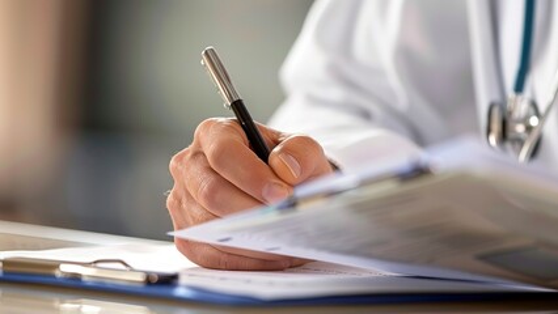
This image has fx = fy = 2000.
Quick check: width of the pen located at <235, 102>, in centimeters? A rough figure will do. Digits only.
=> 1
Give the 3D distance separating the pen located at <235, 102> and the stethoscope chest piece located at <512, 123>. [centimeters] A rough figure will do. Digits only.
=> 36
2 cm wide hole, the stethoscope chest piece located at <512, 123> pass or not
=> No.
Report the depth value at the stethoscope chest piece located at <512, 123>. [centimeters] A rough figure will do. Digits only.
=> 154
